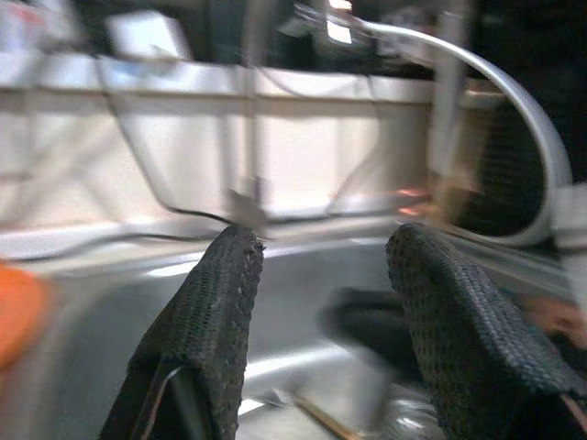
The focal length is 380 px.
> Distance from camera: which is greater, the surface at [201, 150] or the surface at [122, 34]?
surface at [201, 150]
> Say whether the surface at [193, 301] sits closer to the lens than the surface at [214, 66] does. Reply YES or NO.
YES
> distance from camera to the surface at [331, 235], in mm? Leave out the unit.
571
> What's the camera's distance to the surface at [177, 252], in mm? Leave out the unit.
494
